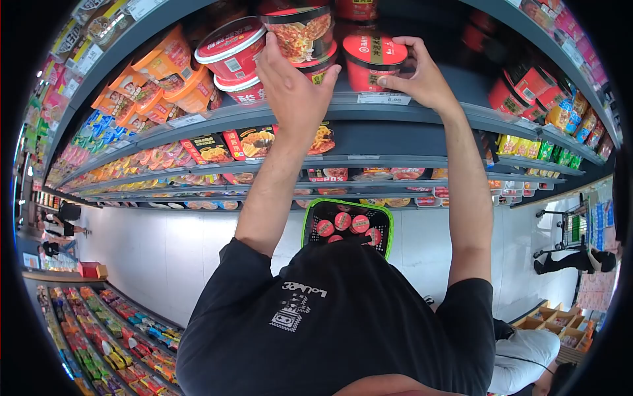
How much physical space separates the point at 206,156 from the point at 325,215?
3.174 ft

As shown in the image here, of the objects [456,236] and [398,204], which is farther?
[398,204]

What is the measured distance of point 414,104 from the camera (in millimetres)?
333

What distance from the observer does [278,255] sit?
161.5cm

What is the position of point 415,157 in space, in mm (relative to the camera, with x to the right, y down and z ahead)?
(345, -136, 683)

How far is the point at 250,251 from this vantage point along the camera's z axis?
1.040 feet

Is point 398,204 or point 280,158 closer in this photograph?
point 280,158

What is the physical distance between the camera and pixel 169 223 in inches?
68.48

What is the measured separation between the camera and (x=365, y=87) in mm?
322

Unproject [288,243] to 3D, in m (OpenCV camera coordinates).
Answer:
(-0.271, 0.390, 1.589)

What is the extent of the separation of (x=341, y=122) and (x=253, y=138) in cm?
27.9

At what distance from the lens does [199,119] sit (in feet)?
1.21

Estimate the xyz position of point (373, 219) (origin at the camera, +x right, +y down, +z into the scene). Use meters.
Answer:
(0.338, 0.163, 1.283)

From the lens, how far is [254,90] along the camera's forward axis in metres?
0.32

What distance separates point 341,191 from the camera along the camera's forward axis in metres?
1.19

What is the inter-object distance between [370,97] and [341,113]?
0.16 metres

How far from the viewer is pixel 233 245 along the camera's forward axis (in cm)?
32.6

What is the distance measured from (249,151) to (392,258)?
1339 millimetres

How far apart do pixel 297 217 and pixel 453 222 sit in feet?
4.27

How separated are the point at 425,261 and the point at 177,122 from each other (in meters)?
1.91
